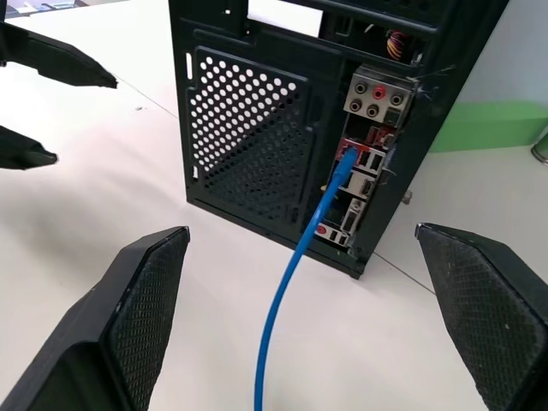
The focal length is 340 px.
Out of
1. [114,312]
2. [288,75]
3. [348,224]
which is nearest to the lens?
[114,312]

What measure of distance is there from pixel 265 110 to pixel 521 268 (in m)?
0.197

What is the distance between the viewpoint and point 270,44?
0.208 m

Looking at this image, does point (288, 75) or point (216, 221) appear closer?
point (288, 75)

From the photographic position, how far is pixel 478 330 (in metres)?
0.073

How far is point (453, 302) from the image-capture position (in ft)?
0.274

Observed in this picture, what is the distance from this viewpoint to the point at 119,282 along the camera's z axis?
0.067 metres

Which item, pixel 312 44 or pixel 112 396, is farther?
pixel 312 44

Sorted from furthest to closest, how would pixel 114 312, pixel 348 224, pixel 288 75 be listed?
1. pixel 348 224
2. pixel 288 75
3. pixel 114 312

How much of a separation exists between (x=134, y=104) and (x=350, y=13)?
354mm

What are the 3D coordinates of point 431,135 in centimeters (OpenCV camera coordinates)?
(9.8, -4.3, 20.0)

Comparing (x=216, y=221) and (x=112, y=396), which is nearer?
(x=112, y=396)

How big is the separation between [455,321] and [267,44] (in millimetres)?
187

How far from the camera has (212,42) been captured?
0.223 metres

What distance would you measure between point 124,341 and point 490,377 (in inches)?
2.91

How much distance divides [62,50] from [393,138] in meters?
0.226

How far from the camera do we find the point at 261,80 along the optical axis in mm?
225

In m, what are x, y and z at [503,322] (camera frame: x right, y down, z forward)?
(0.046, 0.023, 0.065)

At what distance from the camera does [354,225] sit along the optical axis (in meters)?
0.274

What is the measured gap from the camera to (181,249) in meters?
0.099

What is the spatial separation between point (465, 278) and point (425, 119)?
0.473ft

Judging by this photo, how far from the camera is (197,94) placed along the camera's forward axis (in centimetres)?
25.5

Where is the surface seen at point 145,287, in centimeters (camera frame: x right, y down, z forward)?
(-2.6, 1.7, 7.0)
